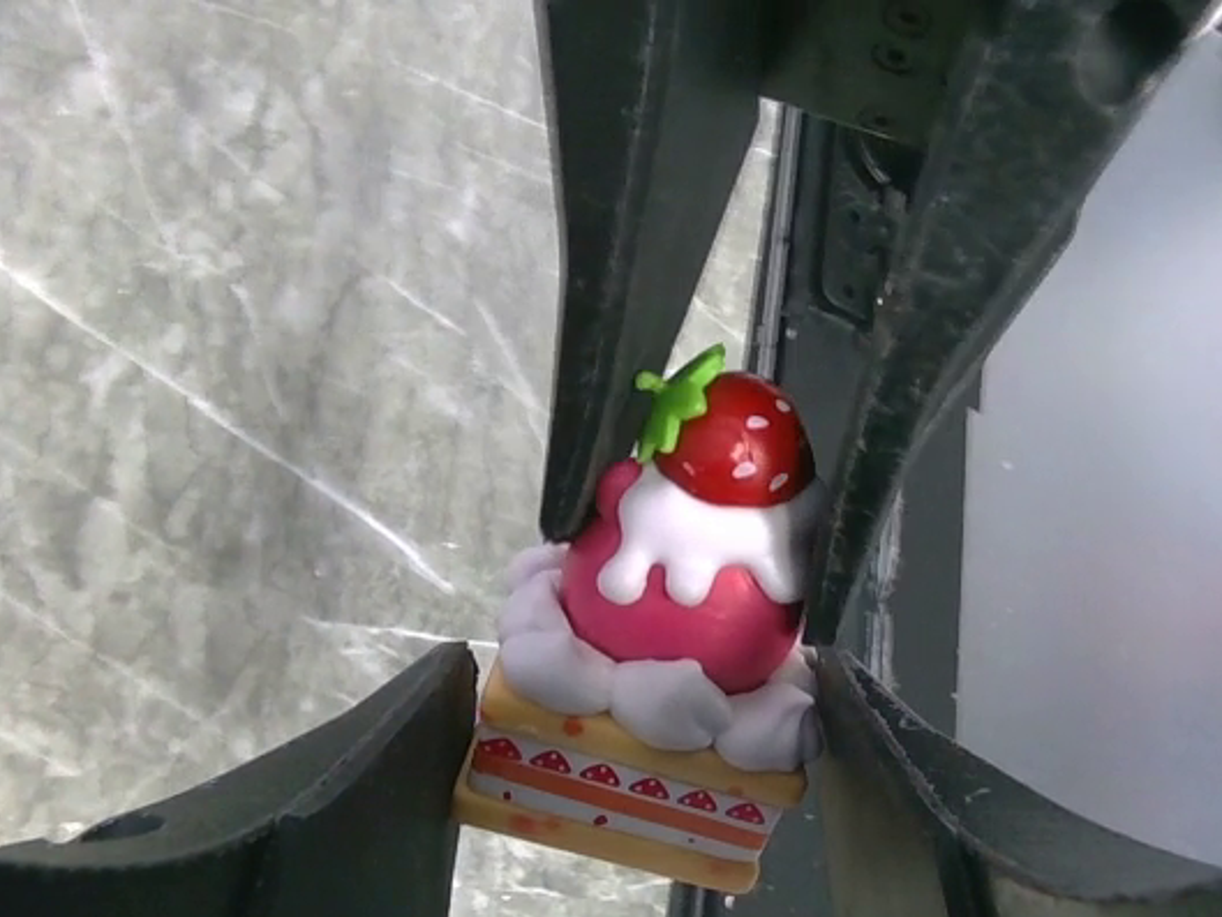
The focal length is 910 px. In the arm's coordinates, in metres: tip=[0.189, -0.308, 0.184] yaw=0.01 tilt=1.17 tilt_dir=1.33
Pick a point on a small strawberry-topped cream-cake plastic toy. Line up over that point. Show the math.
Small strawberry-topped cream-cake plastic toy: at (650, 737)
Spot straight below the gripper: (649, 667)
Offset right in the picture ~ -0.011 m
Offset up in the picture ~ -0.013 m
Picture right, in the arm's axes = (cos(yaw), sin(yaw)) = (cos(0.01), sin(0.01)) = (1.000, 0.010)
Picture up, in the arm's axes = (-sin(yaw), cos(yaw)) = (-0.010, 1.000)
Move = offset right * picture right + offset up * picture up = -0.011 * (1.000, 0.010) + (-0.013) * (-0.010, 1.000) = (-0.011, -0.013) m
Target = tip + move = (0.189, -0.308) + (-0.011, -0.013) = (0.178, -0.321) m
Length of the move = sqrt((-0.011)**2 + (-0.013)**2) = 0.017 m
Lined up before the move (within 0.02 m)? 0.017 < 0.02, so yes
